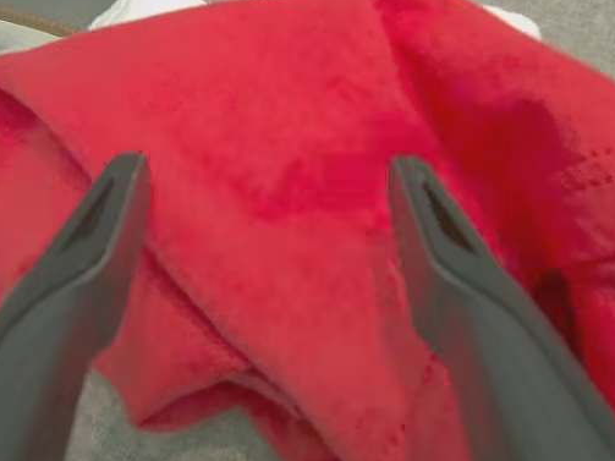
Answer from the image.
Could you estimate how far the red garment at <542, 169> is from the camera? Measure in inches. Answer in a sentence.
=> The depth of the red garment at <542, 169> is 5.0 in.
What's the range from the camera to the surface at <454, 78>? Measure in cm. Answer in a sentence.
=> Looking through the camera, the surface at <454, 78> is about 13.9 cm away.
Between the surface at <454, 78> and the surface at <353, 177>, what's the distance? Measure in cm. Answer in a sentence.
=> The direct distance between the surface at <454, 78> and the surface at <353, 177> works out to 3.3 cm.
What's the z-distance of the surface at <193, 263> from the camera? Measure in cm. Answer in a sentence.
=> From the viewpoint of this photo, the surface at <193, 263> is 12.1 cm away.
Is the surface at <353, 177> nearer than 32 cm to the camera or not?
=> yes
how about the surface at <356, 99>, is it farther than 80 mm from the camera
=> yes
